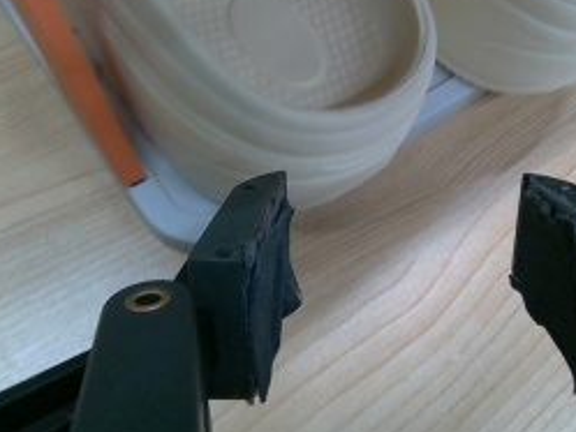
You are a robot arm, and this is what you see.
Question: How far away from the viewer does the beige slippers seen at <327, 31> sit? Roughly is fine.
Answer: 16 cm

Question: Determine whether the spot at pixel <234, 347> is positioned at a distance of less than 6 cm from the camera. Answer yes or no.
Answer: no

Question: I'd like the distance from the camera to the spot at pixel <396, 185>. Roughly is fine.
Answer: 19 cm

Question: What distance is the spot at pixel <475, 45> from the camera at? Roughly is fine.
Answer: 18 cm

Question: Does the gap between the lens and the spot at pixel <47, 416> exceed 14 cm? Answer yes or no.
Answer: no

